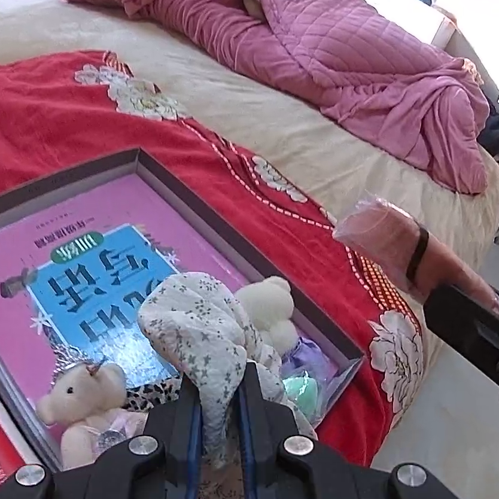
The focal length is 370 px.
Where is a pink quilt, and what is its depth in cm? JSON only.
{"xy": [310, 40], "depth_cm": 63.4}
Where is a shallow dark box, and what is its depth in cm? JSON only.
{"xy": [35, 193], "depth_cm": 30.5}
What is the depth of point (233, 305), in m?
0.144
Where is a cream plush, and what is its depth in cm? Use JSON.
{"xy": [271, 307], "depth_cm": 27.2}
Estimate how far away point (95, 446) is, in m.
0.170
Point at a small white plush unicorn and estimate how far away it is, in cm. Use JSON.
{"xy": [83, 393], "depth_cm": 18.4}
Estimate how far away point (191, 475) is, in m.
0.073
